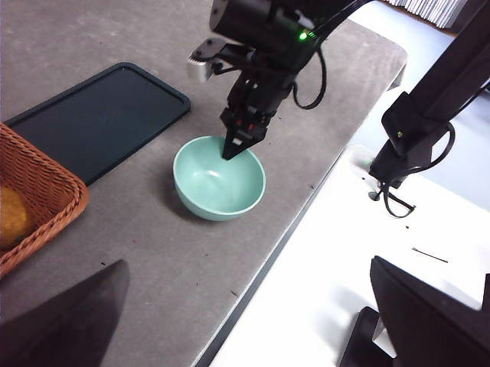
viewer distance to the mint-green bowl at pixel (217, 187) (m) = 0.505
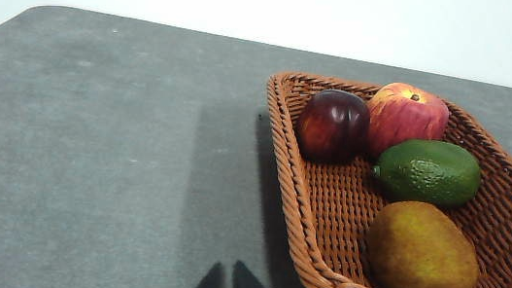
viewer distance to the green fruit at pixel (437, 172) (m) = 0.333
